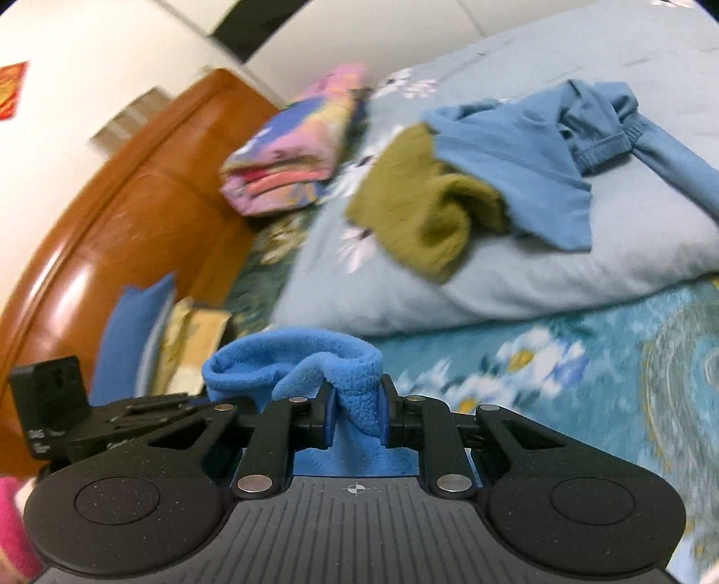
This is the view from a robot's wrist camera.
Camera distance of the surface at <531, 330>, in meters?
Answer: 0.332
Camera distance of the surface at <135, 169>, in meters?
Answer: 0.851
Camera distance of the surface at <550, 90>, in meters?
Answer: 0.330
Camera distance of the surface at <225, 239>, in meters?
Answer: 1.043
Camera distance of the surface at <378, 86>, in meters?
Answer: 1.078
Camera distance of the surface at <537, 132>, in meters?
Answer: 0.323
